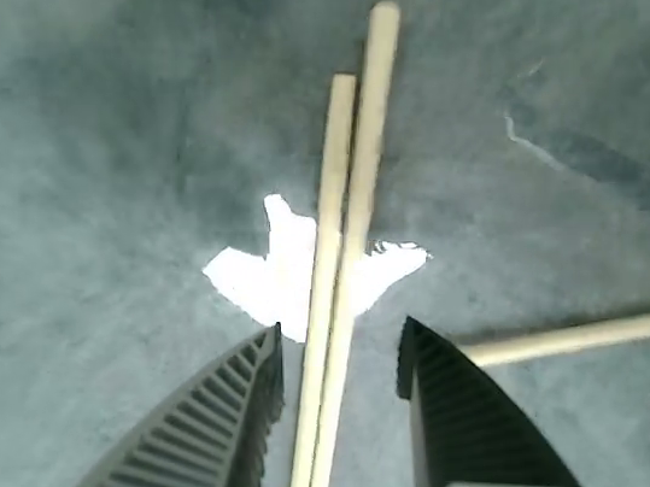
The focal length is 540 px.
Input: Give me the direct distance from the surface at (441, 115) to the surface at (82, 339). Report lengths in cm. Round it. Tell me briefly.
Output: Straight-line distance, the surface at (441, 115) to the surface at (82, 339): 11 cm.
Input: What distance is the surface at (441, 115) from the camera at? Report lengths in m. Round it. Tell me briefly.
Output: The range from the camera to the surface at (441, 115) is 0.13 m.
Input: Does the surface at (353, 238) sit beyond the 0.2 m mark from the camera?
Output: no
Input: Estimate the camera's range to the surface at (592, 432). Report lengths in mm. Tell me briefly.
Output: Along the camera's viewing axis, the surface at (592, 432) is 179 mm out.
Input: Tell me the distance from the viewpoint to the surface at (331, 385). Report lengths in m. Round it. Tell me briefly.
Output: The surface at (331, 385) appears at a camera distance of 0.16 m.
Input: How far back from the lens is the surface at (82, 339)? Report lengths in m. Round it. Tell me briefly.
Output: The surface at (82, 339) has a depth from the camera of 0.14 m.
